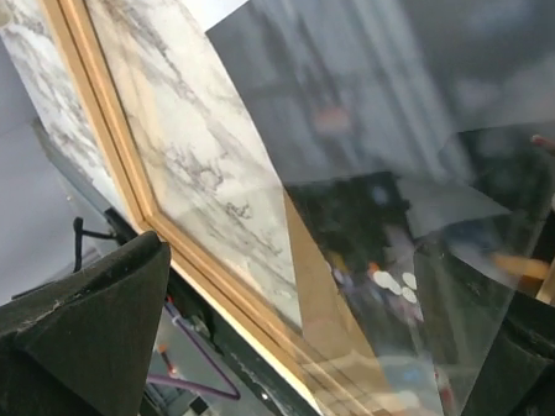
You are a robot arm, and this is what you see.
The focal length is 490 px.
Give me the range from the camera to the spot at (480, 357).
1: 0.092 meters 2: 0.063 meters
=> 1
what is distance of the spot at (55, 66) to the camera
1: 0.717 meters 2: 1.182 meters 3: 0.435 meters
=> 3
how far is it the spot at (157, 114) to the spot at (480, 357)
1: 0.431 meters 2: 0.266 meters 3: 0.164 meters 4: 0.698 meters
=> 2
Could you tell me how far apart the spot at (493, 11) and the spot at (251, 14) really are?
1: 0.135 meters 2: 0.095 meters
=> 2
quick check: the spot at (308, 25) or the spot at (97, 101) closer to cam?
1: the spot at (97, 101) 2: the spot at (308, 25)
=> 2
Please report the distance between the lens and the spot at (157, 114).
1: 0.479 meters 2: 0.314 meters
=> 2
Which is farther away in this picture, the spot at (493, 11) or the spot at (251, 14)?
1: the spot at (251, 14) 2: the spot at (493, 11)
=> 1
